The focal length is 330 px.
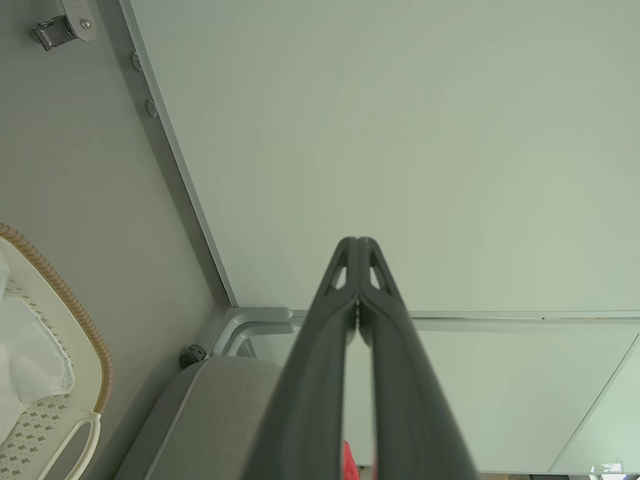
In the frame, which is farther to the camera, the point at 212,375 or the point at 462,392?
the point at 462,392

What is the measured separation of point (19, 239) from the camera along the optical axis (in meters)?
0.34

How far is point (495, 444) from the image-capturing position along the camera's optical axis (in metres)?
1.25

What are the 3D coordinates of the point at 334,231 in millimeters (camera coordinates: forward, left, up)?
(777, -36, 21)

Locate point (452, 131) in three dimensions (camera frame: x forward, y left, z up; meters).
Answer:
(0.593, -0.252, 0.207)

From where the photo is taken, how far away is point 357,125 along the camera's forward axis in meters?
0.62

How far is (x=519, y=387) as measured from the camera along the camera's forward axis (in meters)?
1.00

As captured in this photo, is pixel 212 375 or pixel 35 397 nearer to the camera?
pixel 35 397

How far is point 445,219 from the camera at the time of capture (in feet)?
2.33

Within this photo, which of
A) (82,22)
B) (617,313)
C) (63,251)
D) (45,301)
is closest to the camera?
(45,301)

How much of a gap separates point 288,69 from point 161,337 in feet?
2.12

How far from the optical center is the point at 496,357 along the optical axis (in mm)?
935

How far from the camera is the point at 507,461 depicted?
52.41 inches

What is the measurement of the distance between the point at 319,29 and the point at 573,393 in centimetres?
126.8

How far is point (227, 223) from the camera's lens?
0.81 m

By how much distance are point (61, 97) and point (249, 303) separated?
64.2 centimetres

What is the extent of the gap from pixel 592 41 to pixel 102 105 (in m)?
0.85

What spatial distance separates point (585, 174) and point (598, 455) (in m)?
1.33

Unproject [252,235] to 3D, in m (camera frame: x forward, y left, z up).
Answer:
(0.821, 0.164, 0.012)

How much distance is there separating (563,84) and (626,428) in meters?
1.31

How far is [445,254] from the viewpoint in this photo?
0.77 m

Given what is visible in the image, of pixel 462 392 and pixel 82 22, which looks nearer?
pixel 82 22

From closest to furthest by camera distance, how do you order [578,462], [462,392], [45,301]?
[45,301], [462,392], [578,462]
